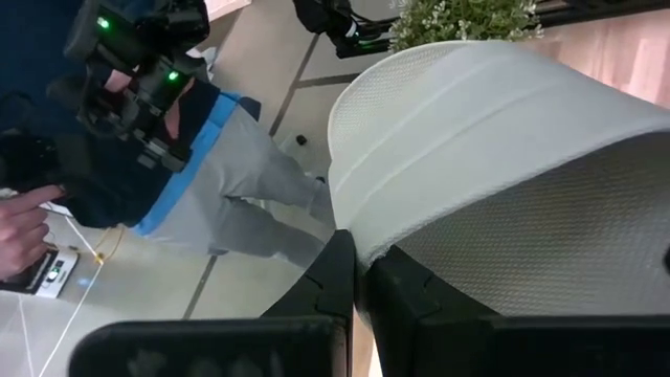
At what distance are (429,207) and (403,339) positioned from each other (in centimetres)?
3.4

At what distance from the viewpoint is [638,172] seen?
0.399 feet

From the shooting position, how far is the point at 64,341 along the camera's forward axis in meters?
2.942

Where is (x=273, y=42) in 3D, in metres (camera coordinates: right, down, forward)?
(-0.552, -1.335, 3.166)

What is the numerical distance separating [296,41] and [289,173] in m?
2.197

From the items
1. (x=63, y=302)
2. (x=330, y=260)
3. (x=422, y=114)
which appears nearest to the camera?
(x=330, y=260)

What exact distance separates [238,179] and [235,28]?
3602mm

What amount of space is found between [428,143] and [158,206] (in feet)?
2.663

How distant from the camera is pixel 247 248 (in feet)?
3.400

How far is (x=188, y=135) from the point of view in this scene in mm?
798

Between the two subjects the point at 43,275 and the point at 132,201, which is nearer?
the point at 132,201

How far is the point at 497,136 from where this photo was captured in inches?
3.43

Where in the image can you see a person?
(188, 157)

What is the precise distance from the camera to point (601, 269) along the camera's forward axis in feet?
0.427

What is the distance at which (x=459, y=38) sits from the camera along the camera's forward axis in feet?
1.309

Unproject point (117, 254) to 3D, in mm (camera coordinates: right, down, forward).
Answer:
(-1959, 632, 3073)

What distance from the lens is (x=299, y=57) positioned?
2770 mm

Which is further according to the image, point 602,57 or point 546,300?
point 602,57
